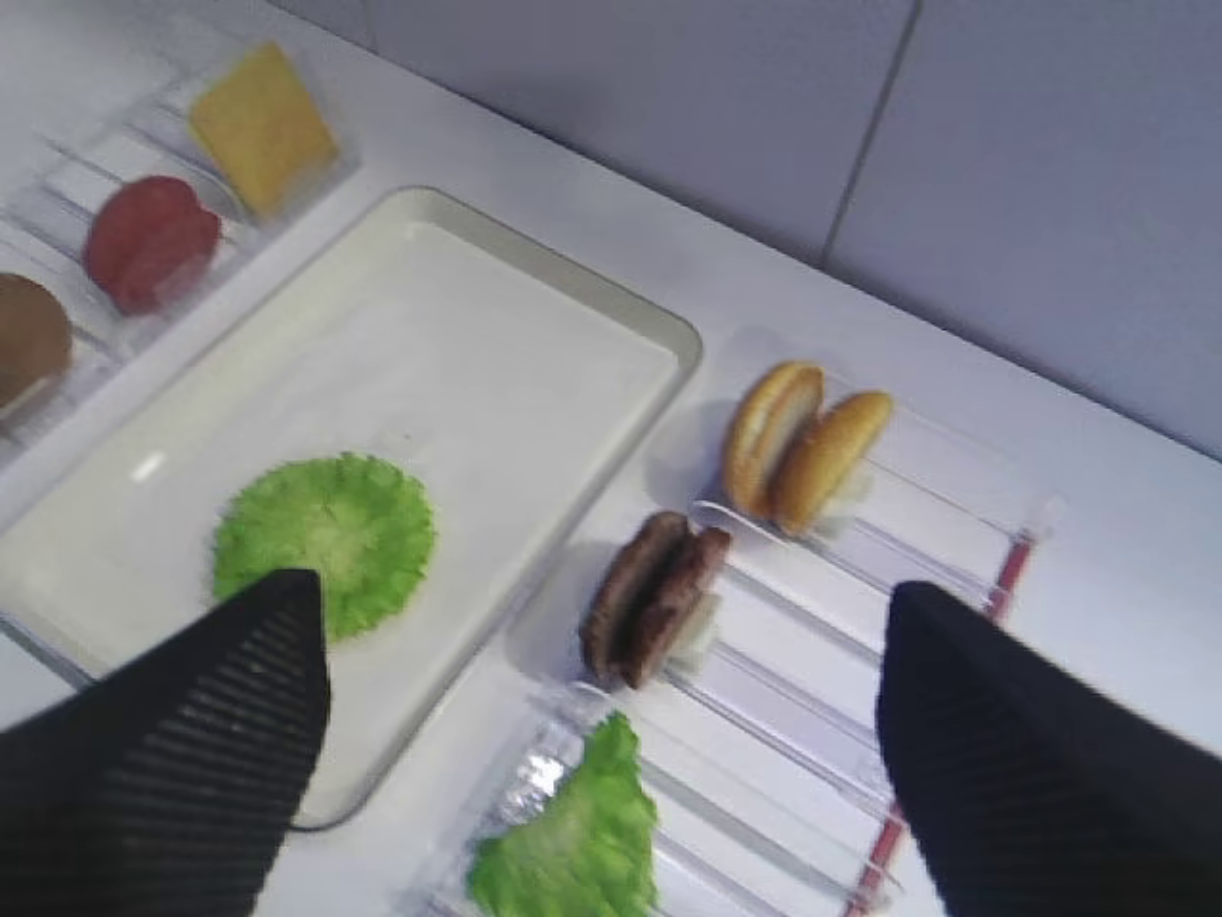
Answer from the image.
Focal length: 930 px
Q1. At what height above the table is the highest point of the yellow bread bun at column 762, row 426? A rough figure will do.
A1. 3 inches

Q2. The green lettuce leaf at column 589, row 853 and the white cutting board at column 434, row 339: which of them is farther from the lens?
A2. The white cutting board

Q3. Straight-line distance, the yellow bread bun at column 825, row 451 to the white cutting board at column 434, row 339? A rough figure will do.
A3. 10 inches

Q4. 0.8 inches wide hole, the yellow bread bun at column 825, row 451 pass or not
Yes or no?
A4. No

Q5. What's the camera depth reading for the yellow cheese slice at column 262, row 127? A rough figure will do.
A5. 24 inches

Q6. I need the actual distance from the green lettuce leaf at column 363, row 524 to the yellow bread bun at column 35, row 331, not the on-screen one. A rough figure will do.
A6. 9 inches

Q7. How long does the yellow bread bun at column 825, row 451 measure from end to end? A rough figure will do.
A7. 4 inches

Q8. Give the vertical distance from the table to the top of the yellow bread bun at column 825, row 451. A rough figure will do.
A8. 3 inches

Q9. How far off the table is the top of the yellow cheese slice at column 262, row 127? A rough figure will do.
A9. 3 inches

